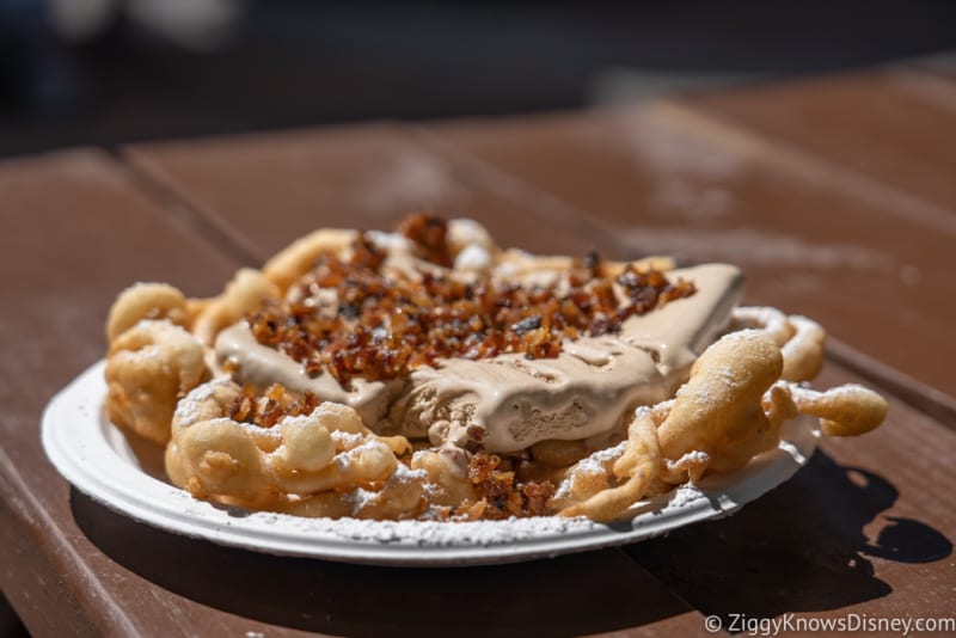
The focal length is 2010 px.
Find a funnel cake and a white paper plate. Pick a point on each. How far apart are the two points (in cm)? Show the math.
Funnel cake: pixel (459, 376), depth ~ 56.9 cm
White paper plate: pixel (371, 540), depth ~ 52.6 cm
Offset across the image ~ 4.7 cm
Depth offset = 56.9 - 52.6 = 4.3 cm
Straight-line distance = sqrt(offset across the image**2 + depth offset**2) = sqrt(4.7**2 + 4.3**2) = 6.4 cm
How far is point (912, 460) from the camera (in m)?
0.646
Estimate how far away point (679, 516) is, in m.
0.540
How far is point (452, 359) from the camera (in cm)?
58.8
